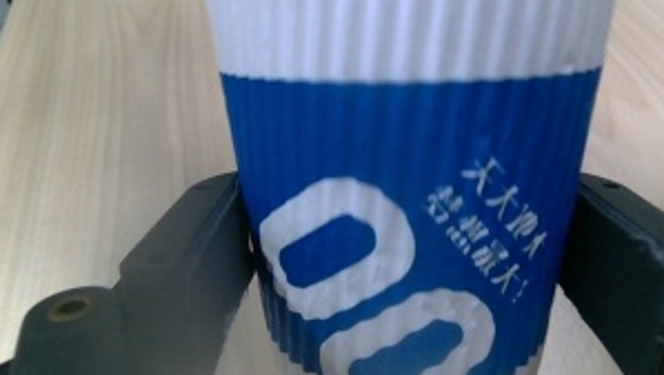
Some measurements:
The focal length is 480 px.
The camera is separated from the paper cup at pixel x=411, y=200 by 6 centimeters.
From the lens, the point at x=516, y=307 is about 7 centimeters away.
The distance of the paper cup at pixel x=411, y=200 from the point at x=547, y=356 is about 9 centimeters.
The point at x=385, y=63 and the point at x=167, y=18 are 22 centimeters apart.
